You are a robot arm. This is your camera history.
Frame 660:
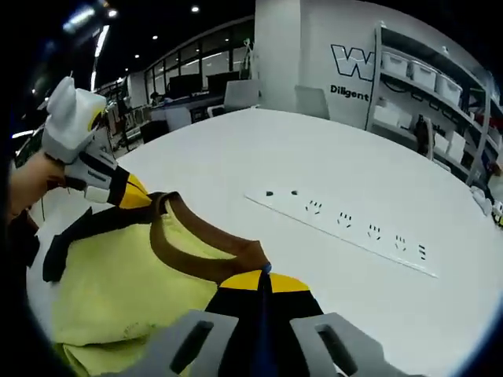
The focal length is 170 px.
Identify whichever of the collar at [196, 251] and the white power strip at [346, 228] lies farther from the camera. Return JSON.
{"estimate": "white power strip"}
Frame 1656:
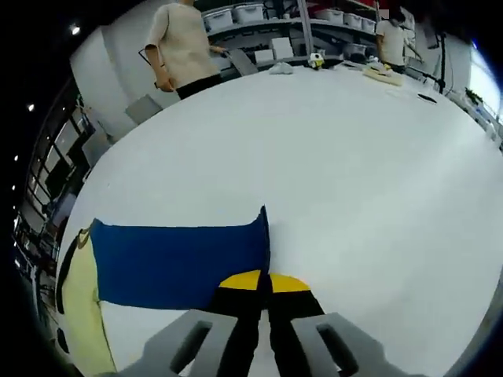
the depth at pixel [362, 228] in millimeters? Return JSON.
{"estimate_mm": 139}
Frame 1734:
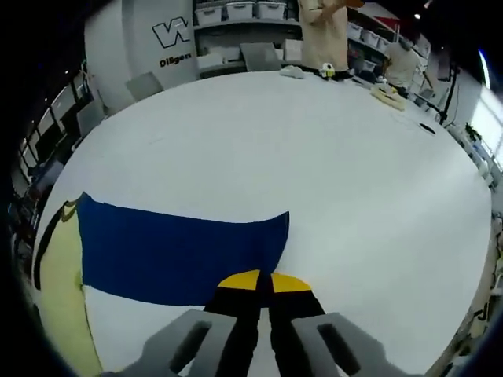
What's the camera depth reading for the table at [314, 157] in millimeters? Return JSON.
{"estimate_mm": 244}
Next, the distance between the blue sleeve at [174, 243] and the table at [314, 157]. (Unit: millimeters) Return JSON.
{"estimate_mm": 227}
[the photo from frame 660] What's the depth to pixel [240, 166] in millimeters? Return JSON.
{"estimate_mm": 283}
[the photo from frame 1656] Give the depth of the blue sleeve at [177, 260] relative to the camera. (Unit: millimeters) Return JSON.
{"estimate_mm": 153}
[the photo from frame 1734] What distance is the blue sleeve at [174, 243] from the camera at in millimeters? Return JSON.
{"estimate_mm": 153}
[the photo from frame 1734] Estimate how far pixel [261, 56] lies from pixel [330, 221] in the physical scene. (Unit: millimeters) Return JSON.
{"estimate_mm": 1705}
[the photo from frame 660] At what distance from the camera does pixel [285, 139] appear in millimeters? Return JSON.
{"estimate_mm": 394}
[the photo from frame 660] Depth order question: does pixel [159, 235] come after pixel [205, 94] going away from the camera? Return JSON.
{"estimate": false}
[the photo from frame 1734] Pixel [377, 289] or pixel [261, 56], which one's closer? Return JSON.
{"estimate": "pixel [377, 289]"}
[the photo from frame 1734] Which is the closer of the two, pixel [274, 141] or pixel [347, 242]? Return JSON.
{"estimate": "pixel [347, 242]"}
